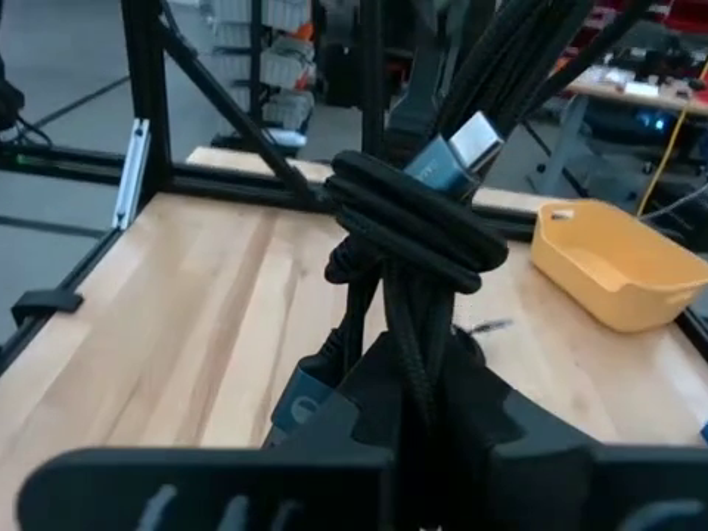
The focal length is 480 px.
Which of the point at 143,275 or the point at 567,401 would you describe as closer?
the point at 567,401

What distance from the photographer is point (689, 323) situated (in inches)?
22.48

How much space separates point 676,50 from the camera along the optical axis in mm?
2330

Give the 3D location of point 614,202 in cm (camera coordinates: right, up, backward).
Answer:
(164.0, 39.4, -296.5)

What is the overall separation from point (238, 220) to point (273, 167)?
3.49 inches

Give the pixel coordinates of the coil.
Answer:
(390, 319)

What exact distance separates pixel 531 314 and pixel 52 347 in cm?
50.6

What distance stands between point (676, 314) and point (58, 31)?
5.429 m

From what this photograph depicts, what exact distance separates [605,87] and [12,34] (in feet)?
15.488

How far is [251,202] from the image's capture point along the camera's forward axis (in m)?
0.695

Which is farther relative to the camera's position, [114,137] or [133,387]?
[114,137]

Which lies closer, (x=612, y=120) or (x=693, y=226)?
(x=693, y=226)

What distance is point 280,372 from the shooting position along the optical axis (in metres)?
0.440

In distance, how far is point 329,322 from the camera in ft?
1.664

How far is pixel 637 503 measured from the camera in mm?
35

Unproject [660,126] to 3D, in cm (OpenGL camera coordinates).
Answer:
(197.4, 89.9, -302.5)

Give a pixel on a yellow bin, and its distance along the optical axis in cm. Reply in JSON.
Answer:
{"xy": [620, 266], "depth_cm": 66.2}

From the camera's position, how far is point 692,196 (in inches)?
105.25

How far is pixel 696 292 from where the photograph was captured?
1.765ft
